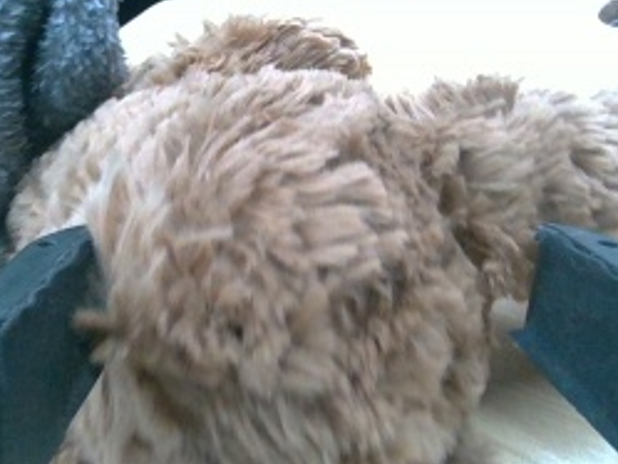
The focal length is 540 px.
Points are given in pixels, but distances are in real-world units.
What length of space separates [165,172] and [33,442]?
4.3cm

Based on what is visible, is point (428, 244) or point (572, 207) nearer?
point (428, 244)

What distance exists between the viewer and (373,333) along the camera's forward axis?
86mm

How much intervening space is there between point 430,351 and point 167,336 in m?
0.042

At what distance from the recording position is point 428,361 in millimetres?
90

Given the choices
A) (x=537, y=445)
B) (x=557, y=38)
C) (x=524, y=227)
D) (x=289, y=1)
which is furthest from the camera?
(x=289, y=1)

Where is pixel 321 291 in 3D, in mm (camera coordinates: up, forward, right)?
(-9, 83, 2)

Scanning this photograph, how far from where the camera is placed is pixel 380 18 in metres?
0.426

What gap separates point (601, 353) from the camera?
0.084 meters

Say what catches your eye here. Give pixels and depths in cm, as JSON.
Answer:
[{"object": "cloth", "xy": [28, 60], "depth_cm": 16.6}]

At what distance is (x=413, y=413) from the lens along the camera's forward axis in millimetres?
89

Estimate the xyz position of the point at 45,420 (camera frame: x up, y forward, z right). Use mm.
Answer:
(-26, 72, -36)

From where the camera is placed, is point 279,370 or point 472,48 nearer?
point 279,370

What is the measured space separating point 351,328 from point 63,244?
0.157 feet

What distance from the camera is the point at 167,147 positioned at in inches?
3.39

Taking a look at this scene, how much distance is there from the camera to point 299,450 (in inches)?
3.23

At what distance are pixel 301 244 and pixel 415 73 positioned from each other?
11.51 inches

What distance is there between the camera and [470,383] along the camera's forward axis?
0.093 m
